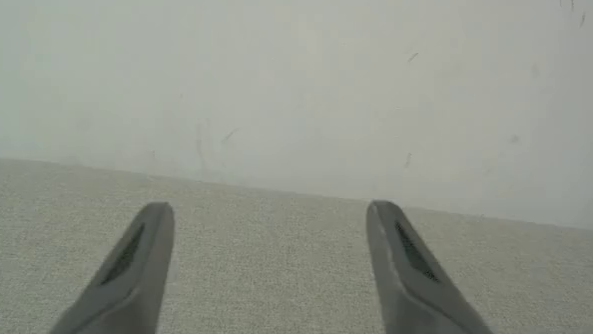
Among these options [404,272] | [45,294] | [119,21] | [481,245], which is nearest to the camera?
[404,272]

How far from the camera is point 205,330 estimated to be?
0.929ft

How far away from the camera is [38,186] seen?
16.42 inches

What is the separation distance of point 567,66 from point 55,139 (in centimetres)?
61.6

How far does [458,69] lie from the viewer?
0.57 meters

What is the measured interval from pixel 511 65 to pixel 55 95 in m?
0.53

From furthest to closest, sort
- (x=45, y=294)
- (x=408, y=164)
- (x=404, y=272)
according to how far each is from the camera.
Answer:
(x=408, y=164) > (x=45, y=294) > (x=404, y=272)

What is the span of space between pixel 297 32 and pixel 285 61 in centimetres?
3.6

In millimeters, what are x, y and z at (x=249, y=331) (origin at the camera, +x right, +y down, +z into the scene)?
(-28, 94, 286)

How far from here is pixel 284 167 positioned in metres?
0.62

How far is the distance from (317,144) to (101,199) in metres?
0.28

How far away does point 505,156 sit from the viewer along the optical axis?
621 millimetres

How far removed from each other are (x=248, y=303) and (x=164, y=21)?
1.161 feet

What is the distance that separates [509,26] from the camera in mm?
546

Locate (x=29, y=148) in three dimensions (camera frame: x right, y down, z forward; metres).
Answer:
(-0.332, -0.023, 0.603)

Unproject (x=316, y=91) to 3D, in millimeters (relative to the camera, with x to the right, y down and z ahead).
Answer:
(23, -88, 578)

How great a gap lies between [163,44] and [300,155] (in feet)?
0.69

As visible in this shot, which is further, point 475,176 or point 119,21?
point 475,176

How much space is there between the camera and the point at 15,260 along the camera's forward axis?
12.63 inches

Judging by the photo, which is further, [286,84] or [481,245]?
[286,84]

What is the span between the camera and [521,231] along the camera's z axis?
18.12 inches

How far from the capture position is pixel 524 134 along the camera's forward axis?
0.61 metres
